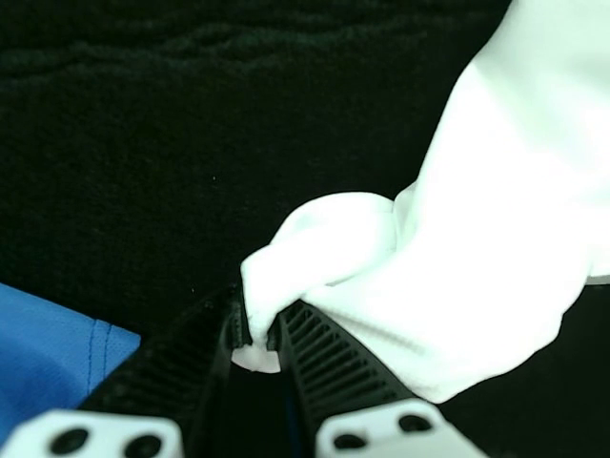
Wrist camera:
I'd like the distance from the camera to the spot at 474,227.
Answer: 13.9 cm
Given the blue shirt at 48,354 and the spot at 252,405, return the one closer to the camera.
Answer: The blue shirt at 48,354
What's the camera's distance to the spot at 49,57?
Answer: 15.1 cm
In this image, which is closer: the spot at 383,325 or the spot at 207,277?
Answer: The spot at 383,325
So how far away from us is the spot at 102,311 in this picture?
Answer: 18.9 cm
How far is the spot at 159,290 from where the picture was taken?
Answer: 18.5 cm
